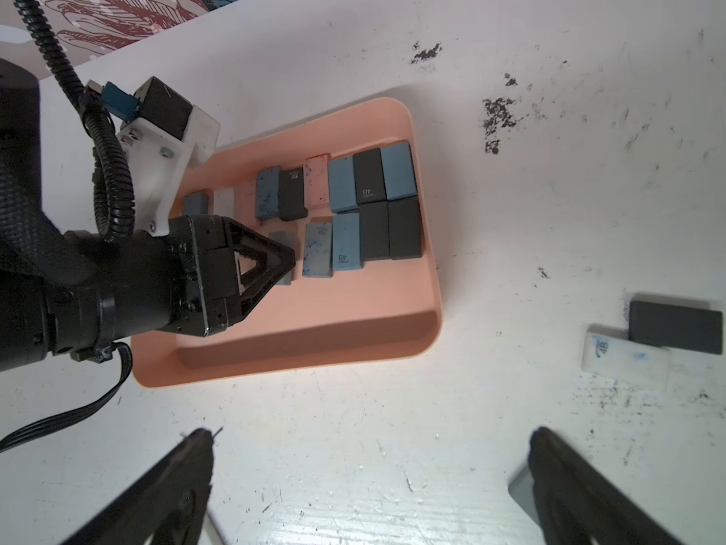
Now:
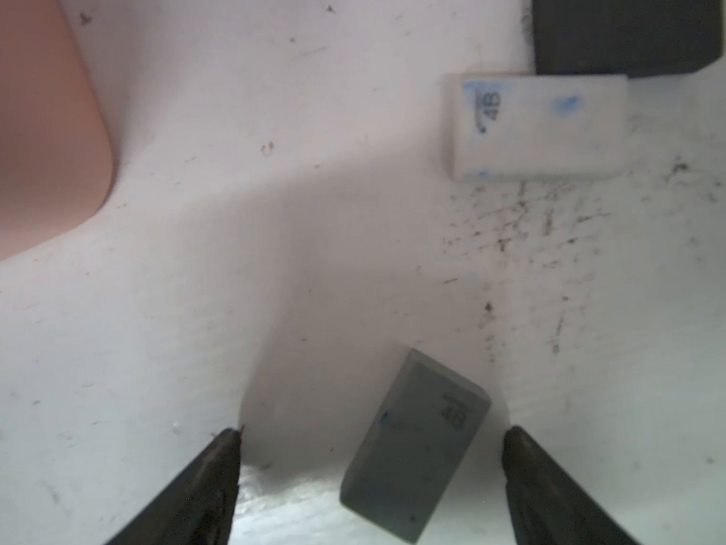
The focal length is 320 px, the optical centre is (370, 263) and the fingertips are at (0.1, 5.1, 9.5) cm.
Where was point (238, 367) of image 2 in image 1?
[468, 420]
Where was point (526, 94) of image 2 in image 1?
[620, 347]
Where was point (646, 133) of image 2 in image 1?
[685, 374]
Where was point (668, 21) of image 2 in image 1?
[695, 332]
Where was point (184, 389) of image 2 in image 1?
[444, 421]
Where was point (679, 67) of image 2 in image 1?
[701, 352]
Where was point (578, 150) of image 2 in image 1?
[643, 376]
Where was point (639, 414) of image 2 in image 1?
[671, 515]
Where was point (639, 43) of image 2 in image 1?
[679, 339]
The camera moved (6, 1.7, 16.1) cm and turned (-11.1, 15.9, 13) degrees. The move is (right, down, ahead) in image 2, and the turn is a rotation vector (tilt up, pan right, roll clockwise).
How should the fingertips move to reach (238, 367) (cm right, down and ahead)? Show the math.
Same point in image 1: (468, 420)
Lens distortion: small
Corrected for the turn = (468, 420) rotated by (11.1, -15.9, -13) degrees = (396, 330)
Shift in x = 396 - 238 = 158 px
Pixels from centre = 396 - 370 = 26 px
Depth = (focal length * move right - pixels from centre * move ahead) / shift = (320 * 6 - 26 * 16.1) / 158 = (1920 - 418.6) / 158 = 1501.4 / 158 = 9.5 cm
Right of the camera ~ -3.9 cm
Down from the camera ~ 2.9 cm
Offset = (right, down, depth) - fingertips = (-3.9, 2.9, 9.5) - (0.1, 5.1, 9.5) = (-4.0, -2.2, 0.0) cm
Between the fingers? no
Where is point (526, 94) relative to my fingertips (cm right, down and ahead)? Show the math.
Same point in image 1: (620, 347)
Lens distortion: small, but non-square pixels can throw off triangulation
Depth ~ 8.4 cm
Right of the camera ~ 4.1 cm
Down from the camera ~ -4.1 cm
Offset = (right, down, depth) - fingertips = (4.1, -4.1, 8.4) - (0.1, 5.1, 9.5) = (4.0, -9.2, -1.1) cm
Between the fingers? no
